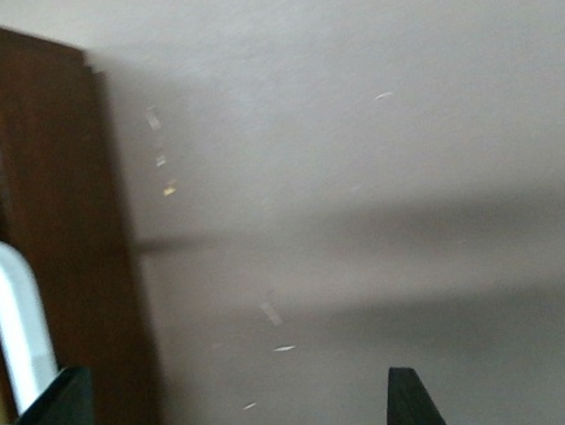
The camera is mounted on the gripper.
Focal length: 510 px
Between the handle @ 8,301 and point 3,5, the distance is 220 mm.
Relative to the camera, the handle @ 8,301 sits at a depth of 172 mm.
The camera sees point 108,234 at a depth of 294 mm.
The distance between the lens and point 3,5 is 302 mm.
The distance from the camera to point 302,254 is 308 mm.
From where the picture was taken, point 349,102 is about 287 mm away.
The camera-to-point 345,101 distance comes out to 287 mm.
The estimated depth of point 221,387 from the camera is 332 mm.
